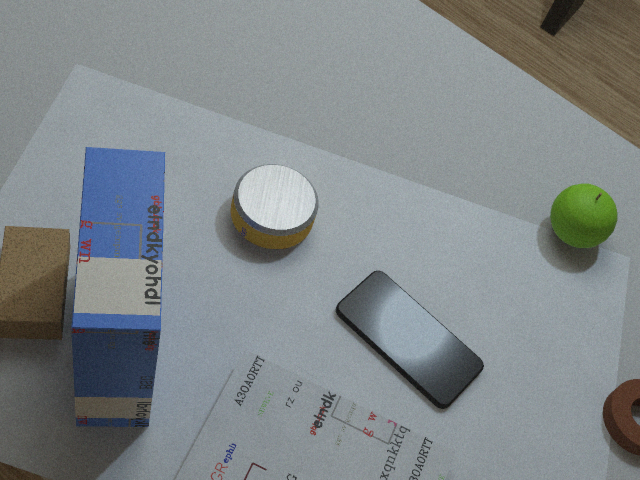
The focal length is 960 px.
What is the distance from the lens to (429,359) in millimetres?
910

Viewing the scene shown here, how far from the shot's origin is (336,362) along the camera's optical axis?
0.90 m

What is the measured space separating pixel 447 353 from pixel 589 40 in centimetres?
138.9

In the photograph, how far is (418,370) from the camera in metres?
0.90

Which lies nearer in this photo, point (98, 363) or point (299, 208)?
point (98, 363)

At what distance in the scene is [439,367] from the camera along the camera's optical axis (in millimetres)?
908

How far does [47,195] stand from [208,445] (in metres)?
0.30

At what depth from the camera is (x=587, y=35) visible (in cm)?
211.2

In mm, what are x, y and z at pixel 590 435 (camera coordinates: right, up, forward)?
(258, -186, 911)

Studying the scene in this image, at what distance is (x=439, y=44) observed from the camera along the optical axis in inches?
45.23

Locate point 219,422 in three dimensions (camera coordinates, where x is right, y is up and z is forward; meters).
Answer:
(-0.087, -0.157, 0.824)

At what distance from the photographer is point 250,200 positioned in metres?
0.93

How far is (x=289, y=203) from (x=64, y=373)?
0.27 m

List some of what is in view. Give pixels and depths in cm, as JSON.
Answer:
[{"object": "can", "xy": [274, 206], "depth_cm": 93.5}, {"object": "box", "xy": [118, 287], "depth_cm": 68.4}]

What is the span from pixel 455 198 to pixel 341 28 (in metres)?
0.26

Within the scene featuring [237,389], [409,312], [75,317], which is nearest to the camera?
[75,317]

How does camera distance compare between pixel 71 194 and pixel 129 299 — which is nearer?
pixel 129 299

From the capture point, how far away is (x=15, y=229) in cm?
86.7
